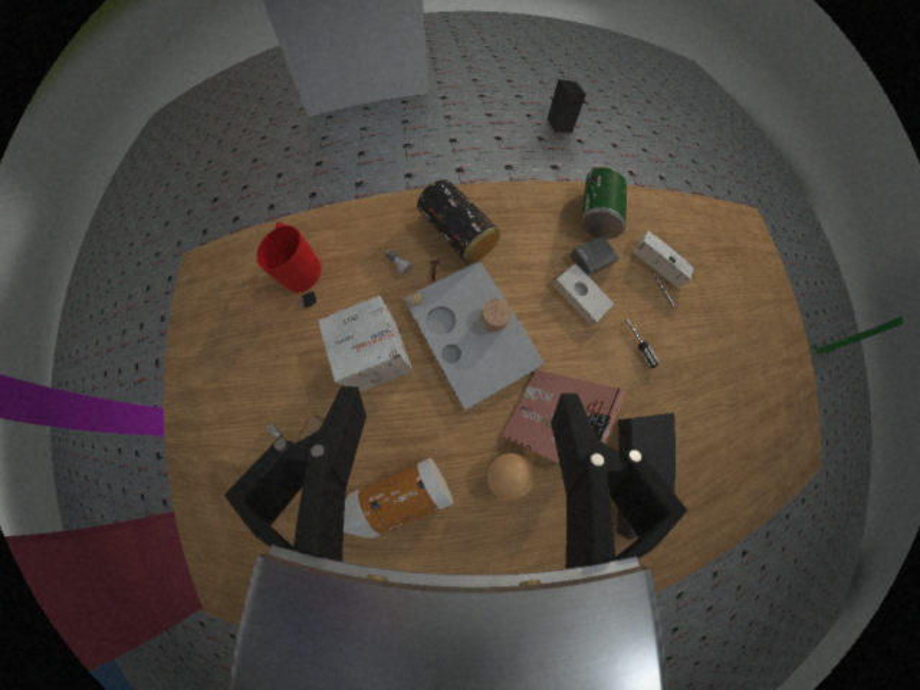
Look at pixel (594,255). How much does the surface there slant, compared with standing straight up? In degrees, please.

90

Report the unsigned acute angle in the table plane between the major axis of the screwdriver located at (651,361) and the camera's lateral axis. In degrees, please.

59

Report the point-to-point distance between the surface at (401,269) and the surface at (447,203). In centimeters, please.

11.2

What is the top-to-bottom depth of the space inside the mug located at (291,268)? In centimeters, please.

7.8

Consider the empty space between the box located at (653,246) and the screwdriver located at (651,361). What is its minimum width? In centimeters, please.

12.7

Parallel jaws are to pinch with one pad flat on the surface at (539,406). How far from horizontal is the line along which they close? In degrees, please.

38

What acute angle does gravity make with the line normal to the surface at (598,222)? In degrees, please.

90

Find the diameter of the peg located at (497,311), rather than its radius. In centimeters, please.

3.6

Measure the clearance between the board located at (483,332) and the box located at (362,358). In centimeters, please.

2.5

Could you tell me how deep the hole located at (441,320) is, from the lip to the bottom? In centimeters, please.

0.9

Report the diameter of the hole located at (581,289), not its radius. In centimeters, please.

2.2

